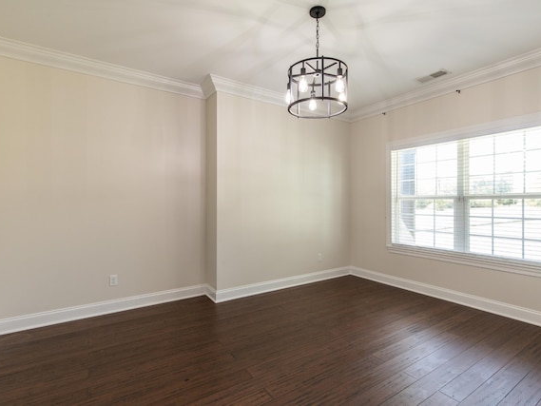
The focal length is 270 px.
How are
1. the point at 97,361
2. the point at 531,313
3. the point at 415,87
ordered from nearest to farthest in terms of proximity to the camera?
the point at 97,361
the point at 531,313
the point at 415,87

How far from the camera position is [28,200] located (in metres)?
2.89

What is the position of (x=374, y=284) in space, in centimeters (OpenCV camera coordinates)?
(166, 130, 432)

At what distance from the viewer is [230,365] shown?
2.21m

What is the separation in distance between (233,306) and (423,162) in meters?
3.33

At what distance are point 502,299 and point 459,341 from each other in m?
1.07

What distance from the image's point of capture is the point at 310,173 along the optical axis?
14.8 feet

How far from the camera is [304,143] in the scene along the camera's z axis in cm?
445

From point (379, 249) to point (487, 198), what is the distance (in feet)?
5.62

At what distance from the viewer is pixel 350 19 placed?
2377mm

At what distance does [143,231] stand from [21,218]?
1140 mm

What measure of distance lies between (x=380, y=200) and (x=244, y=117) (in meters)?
2.55

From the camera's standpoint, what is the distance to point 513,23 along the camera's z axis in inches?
94.1

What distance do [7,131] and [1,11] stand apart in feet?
3.48

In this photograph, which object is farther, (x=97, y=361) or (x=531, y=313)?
(x=531, y=313)

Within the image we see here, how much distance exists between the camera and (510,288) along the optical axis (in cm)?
303

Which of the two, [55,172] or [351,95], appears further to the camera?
[351,95]

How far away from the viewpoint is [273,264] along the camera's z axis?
161 inches

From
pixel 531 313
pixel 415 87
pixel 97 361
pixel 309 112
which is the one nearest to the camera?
pixel 97 361

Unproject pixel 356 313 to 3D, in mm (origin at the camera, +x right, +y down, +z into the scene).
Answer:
(1022, 1309, 3222)

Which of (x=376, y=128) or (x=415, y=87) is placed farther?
(x=376, y=128)

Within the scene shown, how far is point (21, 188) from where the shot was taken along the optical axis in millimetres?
2866

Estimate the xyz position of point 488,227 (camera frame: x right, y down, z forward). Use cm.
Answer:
(265, 30, 325)
